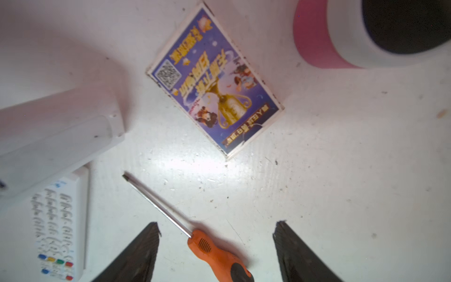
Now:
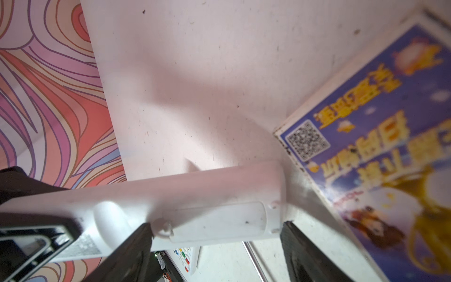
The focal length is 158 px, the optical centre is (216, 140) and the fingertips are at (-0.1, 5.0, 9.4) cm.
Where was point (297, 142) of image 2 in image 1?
[163, 76]
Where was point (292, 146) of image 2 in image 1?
[160, 80]
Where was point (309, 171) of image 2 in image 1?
[174, 95]
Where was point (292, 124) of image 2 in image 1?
[158, 63]
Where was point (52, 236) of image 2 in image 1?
out of view
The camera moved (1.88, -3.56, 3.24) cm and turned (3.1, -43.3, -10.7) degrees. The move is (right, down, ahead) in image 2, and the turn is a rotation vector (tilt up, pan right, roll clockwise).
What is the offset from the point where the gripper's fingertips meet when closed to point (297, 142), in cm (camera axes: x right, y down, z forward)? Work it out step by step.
Match in image 1: (163, 76)
Lens distortion: small, but non-square pixels can throw off triangulation
Depth ≈ 7.6 cm
Right of the camera = (x - centre x) * depth / focal length = (297 - 216) * 7.6 / 158 = 3.9 cm
Down from the camera = (y - centre y) * depth / focal length = (142 - 140) * 7.6 / 158 = 0.1 cm
From the fingertips = (right, down, depth) - fingertips = (3.9, 0.1, 7.6) - (-0.1, 5.0, 9.4) = (4.0, -4.9, -1.8) cm
Is that point where the fingertips would close? no
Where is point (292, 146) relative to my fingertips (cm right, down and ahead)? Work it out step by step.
Match in image 1: (160, 80)
Lens distortion: small, but non-square pixels can throw off triangulation
Depth ≈ 7.8 cm
Right of the camera = (x - centre x) * depth / focal length = (292 - 216) * 7.8 / 158 = 3.8 cm
Down from the camera = (y - centre y) * depth / focal length = (146 - 140) * 7.8 / 158 = 0.3 cm
From the fingertips = (right, down, depth) - fingertips = (3.8, 0.3, 7.8) - (-0.1, 5.0, 9.4) = (3.9, -4.7, -1.6) cm
Is that point where the fingertips would close? no
